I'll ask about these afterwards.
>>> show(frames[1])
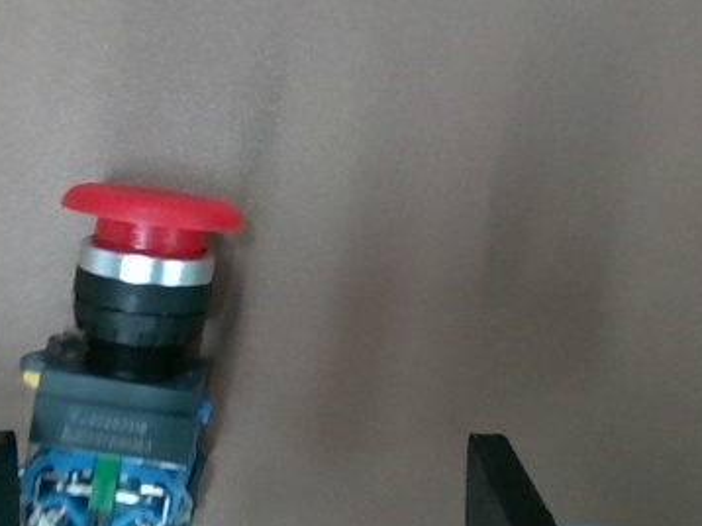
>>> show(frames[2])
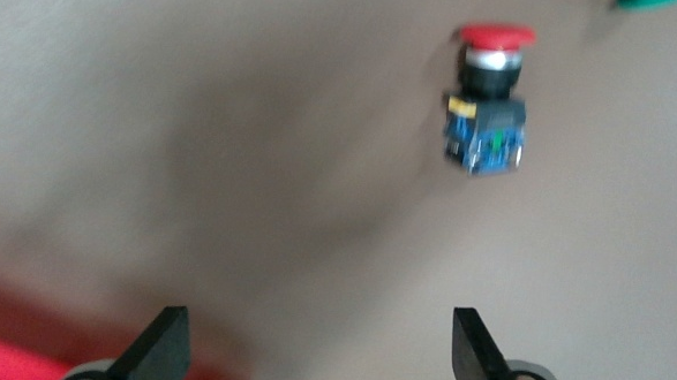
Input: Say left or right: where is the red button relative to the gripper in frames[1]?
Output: Left
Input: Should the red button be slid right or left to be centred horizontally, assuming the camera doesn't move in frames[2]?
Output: Left
